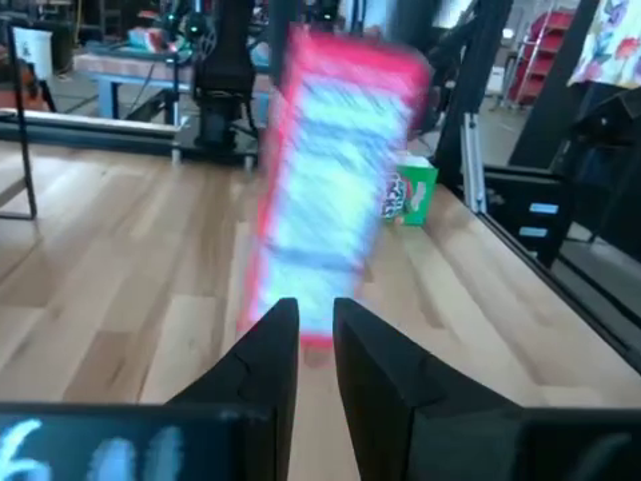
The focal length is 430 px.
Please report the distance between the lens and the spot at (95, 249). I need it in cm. About 37.8 centimeters from the camera.
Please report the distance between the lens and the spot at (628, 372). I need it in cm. About 34.7 centimeters from the camera.
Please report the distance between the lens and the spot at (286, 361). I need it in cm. About 7.1 centimeters from the camera.
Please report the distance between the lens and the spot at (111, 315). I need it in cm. About 30.3 centimeters from the camera.
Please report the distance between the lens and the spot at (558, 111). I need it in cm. About 330.5 centimeters from the camera.
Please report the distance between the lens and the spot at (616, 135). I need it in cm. About 70.6 centimeters from the camera.
